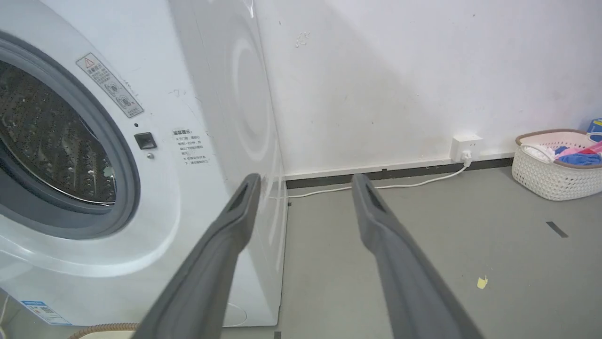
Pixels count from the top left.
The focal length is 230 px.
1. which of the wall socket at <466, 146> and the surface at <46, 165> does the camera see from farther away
wall socket at <466, 146>
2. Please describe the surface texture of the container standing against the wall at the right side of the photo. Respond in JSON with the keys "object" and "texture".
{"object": "basket", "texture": "woven-looking, with small perforations"}
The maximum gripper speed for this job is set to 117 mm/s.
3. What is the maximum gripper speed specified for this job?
117 mm/s
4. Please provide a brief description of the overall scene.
A white front-loading washing machine stands at the left on a grey floor, beside a plain white wall. A cable runs along the base of the wall to a plug, and a light-coloured basket holding colourful items sits at the right. Two dark gripper fingers extend into the view from the bottom.
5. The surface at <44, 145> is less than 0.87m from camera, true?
yes
